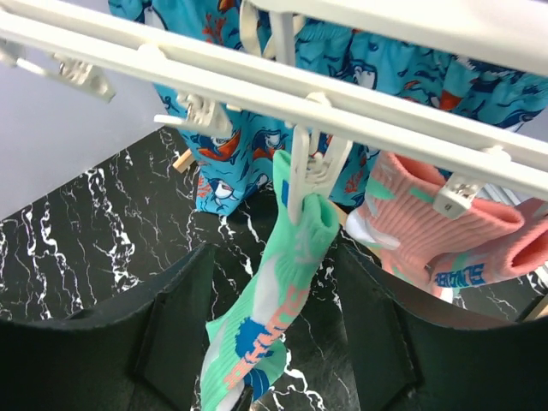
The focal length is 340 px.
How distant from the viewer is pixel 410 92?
299 millimetres

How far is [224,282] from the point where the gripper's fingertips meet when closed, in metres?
0.450

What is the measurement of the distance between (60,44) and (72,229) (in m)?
0.634

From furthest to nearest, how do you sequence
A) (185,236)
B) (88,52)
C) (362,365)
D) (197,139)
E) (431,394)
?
(185,236), (197,139), (88,52), (362,365), (431,394)

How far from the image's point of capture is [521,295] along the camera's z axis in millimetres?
490

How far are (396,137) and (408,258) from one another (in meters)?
0.240

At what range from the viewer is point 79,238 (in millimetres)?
653

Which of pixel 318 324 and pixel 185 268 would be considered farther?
pixel 318 324

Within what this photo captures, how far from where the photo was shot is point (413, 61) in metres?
0.269

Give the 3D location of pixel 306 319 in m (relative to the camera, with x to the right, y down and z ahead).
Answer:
(0.046, 0.177, 0.537)

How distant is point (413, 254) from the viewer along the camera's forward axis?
31.2 cm

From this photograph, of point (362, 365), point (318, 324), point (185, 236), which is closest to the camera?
point (362, 365)

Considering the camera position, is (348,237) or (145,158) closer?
(348,237)

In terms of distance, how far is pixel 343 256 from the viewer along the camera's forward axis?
135 mm

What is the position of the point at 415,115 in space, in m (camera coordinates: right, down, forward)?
(0.049, -0.033, 0.117)

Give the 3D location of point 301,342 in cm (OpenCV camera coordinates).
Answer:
(3.9, 21.0, 52.9)

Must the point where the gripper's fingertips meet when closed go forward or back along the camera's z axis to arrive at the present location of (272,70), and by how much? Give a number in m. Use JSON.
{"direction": "back", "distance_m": 0.026}

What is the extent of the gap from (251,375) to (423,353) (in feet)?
0.828

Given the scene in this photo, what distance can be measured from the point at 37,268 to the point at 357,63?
0.696 meters

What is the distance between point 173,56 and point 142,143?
610mm

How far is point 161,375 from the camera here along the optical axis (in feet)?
0.279

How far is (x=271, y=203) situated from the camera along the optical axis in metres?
0.600

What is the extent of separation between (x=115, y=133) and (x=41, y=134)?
0.121 m

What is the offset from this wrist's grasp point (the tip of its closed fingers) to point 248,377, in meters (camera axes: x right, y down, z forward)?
(-0.022, 0.121, 0.129)

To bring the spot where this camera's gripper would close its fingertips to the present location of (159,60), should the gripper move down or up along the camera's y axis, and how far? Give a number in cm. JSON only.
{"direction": "up", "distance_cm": 7.5}

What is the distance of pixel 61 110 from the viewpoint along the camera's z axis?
0.544 metres

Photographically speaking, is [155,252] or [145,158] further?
[145,158]
